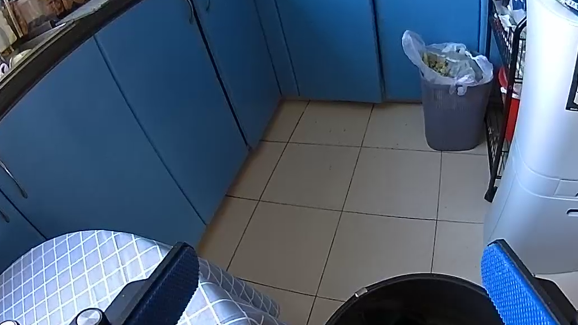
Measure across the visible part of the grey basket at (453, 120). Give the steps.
Real size ≈ 21.1 cm
Edge pixels: (423, 114), (484, 117)
Apparent size = √((484 - 423)² + (117 - 114)²) = 61 px
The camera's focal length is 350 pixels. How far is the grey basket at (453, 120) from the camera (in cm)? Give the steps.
Distance from the camera = focal length · real size / apparent size = 350 · 21.1 / 61 = 121.1 cm
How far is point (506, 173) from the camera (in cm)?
76.9
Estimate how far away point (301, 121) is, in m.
1.470
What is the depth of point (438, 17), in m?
1.113
